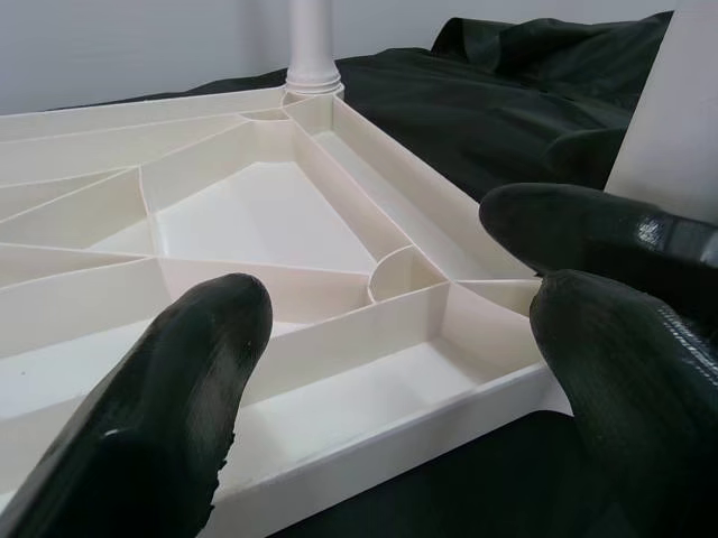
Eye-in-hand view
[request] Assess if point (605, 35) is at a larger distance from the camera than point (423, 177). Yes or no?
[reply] Yes.
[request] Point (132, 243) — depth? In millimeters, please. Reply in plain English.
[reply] It's roughly 252mm from the lens.
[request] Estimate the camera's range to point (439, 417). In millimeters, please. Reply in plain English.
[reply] 140mm, roughly.
